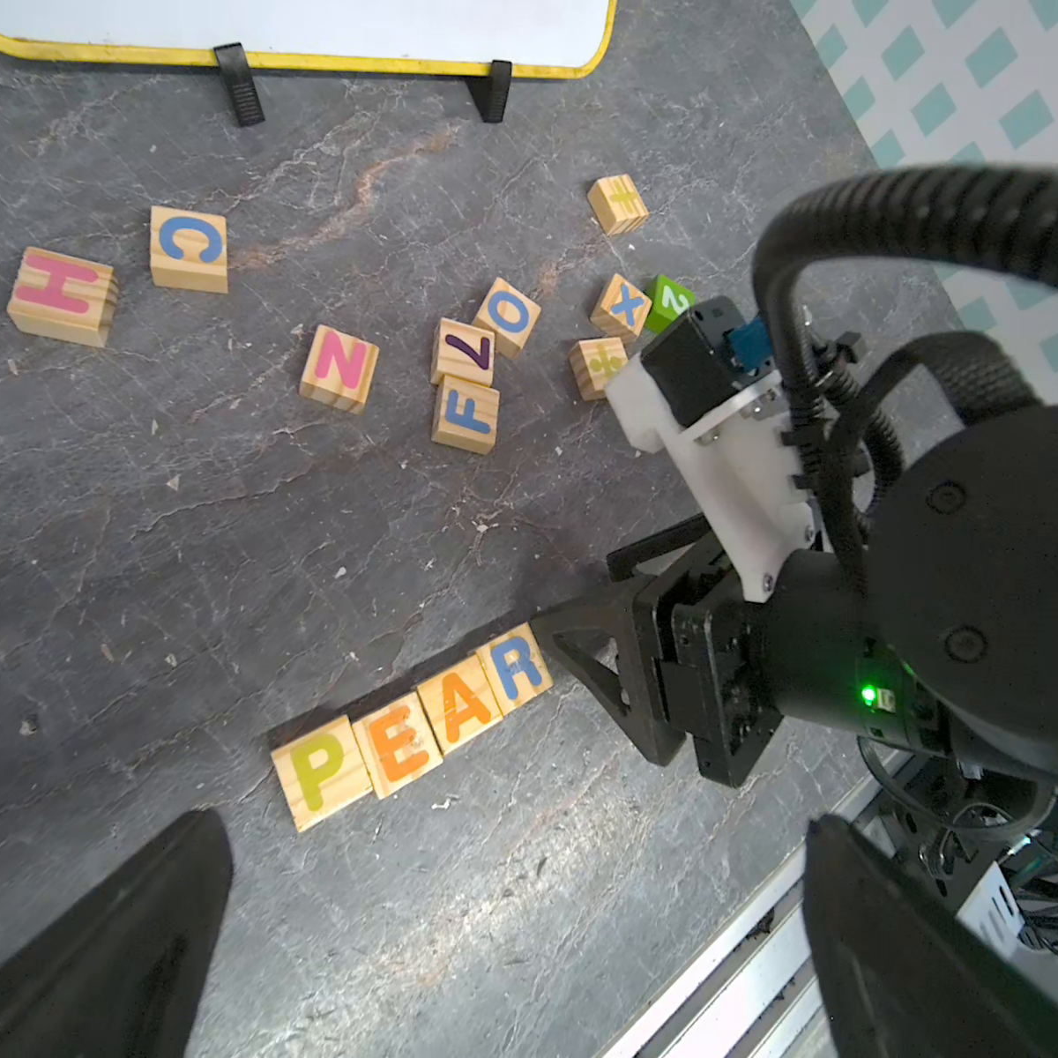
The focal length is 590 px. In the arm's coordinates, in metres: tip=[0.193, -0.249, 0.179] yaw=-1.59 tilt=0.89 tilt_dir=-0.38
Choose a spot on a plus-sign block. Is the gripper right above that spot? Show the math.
Plus-sign block: at (616, 200)
Spot straight below the gripper: (347, 785)
Gap right in the picture ≈ 0.141 m
Gap up in the picture ≈ 0.322 m
Picture right, in the arm's axes = (cos(yaw), sin(yaw)) = (cos(-1.59), sin(-1.59)) = (-0.019, -1.000)
Picture up, in the arm's axes = (-sin(yaw), cos(yaw)) = (1.000, -0.019)
Move = gap right · picture right + gap up · picture up = 0.141 · (-0.019, -1.000) + 0.322 · (1.000, -0.019) = (0.319, -0.147) m
Goal = tip + move = (0.193, -0.249) + (0.319, -0.147) = (0.512, -0.396) m
Length of the move = √(0.319² + (-0.147)²) = 0.351 m
Lined up (within 0.02 m)? 0.351 ≥ 0.02, so no
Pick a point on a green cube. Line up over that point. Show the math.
Green cube: at (663, 288)
Spot straight below the gripper: (347, 785)
Gap right in the picture ≈ 0.173 m
Gap up in the picture ≈ 0.268 m
Picture right, in the arm's axes = (cos(yaw), sin(yaw)) = (cos(-1.59), sin(-1.59)) = (-0.019, -1.000)
Picture up, in the arm's axes = (-sin(yaw), cos(yaw)) = (1.000, -0.019)
Move = gap right · picture right + gap up · picture up = 0.173 · (-0.019, -1.000) + 0.268 · (1.000, -0.019) = (0.265, -0.178) m
Goal = tip + move = (0.193, -0.249) + (0.265, -0.178) = (0.458, -0.427) m
Length of the move = √(0.265² + (-0.178)²) = 0.319 m
Lined up to begin with (within 0.02 m)? 0.319 ≥ 0.02, so no
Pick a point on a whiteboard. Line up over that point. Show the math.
Whiteboard: at (563, 46)
Spot straight below the gripper: (347, 785)
Gap right in the picture ≈ 0.095 m
Gap up in the picture ≈ 0.404 m
Picture right, in the arm's axes = (cos(yaw), sin(yaw)) = (cos(-1.59), sin(-1.59)) = (-0.019, -1.000)
Picture up, in the arm's axes = (-sin(yaw), cos(yaw)) = (1.000, -0.019)
Move = gap right · picture right + gap up · picture up = 0.095 · (-0.019, -1.000) + 0.404 · (1.000, -0.019) = (0.402, -0.103) m
Goal = tip + move = (0.193, -0.249) + (0.402, -0.103) = (0.595, -0.352) m
Length of the move = √(0.402² + (-0.103)²) = 0.415 m
Lined up to begin with (within 0.02 m)? 0.415 ≥ 0.02, so no
